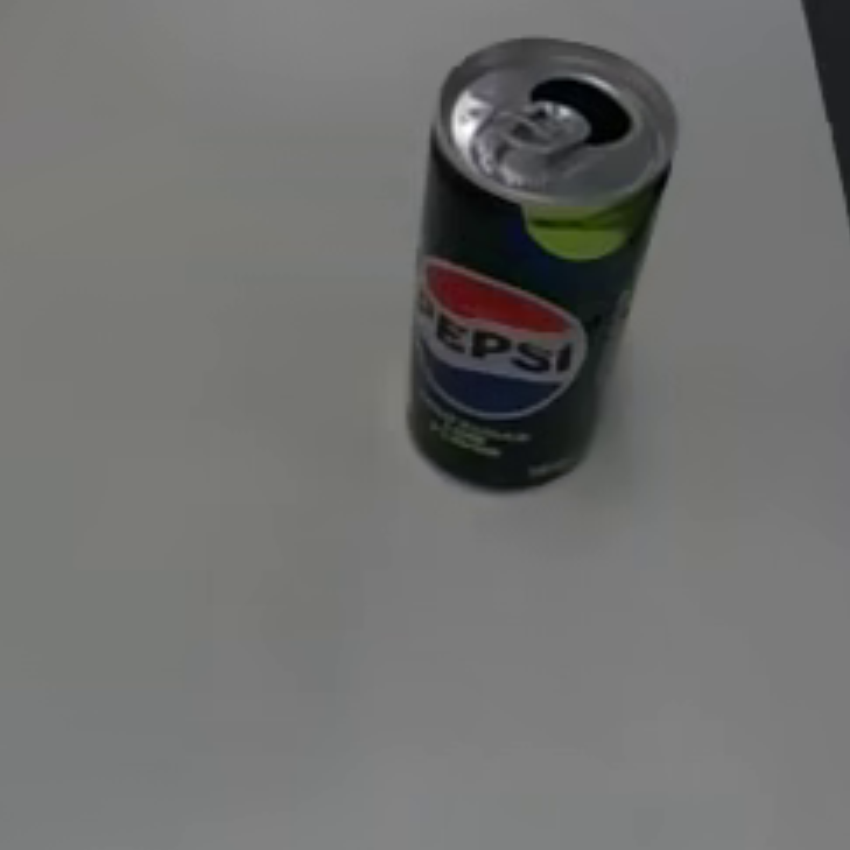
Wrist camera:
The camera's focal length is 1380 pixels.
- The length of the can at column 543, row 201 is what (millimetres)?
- close to 109mm
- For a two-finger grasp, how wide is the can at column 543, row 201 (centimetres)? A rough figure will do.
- Probably around 5cm.
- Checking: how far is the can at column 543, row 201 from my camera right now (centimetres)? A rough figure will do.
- I'd say 28cm.
